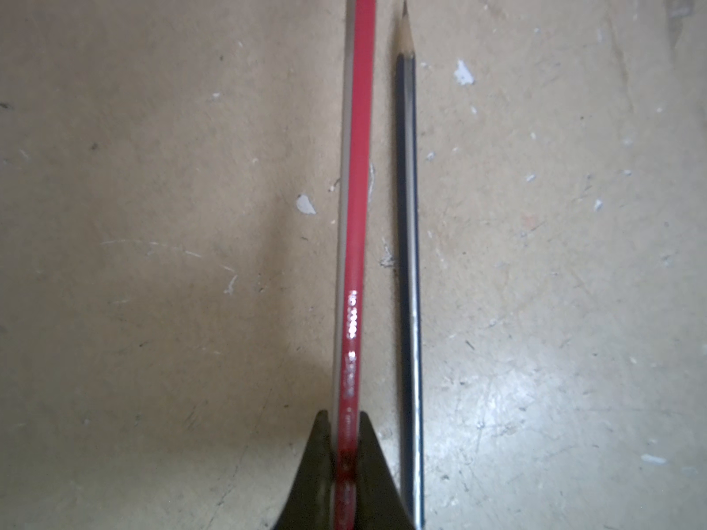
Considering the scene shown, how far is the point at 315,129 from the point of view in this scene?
0.340 feet

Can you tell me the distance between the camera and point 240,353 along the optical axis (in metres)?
0.104

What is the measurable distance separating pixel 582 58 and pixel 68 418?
22.0cm

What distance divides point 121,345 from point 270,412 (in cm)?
5.7

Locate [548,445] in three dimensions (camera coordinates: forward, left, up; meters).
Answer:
(0.114, -0.072, -0.063)

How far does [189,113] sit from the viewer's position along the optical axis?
101 millimetres

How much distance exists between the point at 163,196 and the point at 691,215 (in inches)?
7.58

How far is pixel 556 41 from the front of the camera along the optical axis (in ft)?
0.361

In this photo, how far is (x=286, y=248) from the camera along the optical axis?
0.104m

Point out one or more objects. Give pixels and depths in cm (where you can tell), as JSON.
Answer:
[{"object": "dark blue pencil", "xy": [407, 230], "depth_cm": 10.6}, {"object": "red pencil", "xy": [355, 230]}]

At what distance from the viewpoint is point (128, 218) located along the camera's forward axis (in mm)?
100

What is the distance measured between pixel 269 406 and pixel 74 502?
0.075 m

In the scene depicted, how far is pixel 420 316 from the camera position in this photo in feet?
0.352

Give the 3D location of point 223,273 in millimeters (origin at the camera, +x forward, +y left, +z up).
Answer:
(103, 46, -3)

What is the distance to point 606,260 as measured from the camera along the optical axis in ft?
0.373
